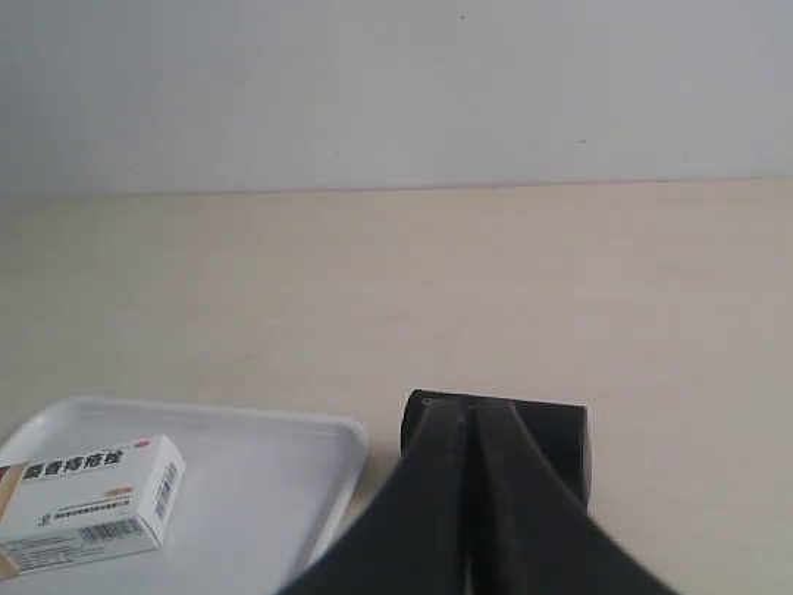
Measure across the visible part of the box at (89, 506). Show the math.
Real span ~ 6.3 cm
Edges: (79, 455), (100, 561)
Span in pixels = sqrt((100 - 79)**2 + (561 - 455)**2) = 108 px
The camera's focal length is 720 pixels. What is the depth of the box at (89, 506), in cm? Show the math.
Depth = focal length * real span / span in pixels = 720 * 6.3 / 108 = 42.0 cm
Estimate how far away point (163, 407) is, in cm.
51.1
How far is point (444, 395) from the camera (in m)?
0.386
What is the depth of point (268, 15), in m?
0.658
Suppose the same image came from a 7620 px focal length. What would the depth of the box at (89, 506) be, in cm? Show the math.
Depth = focal length * real span / span in pixels = 7620 * 6.3 / 108 = 444.5 cm
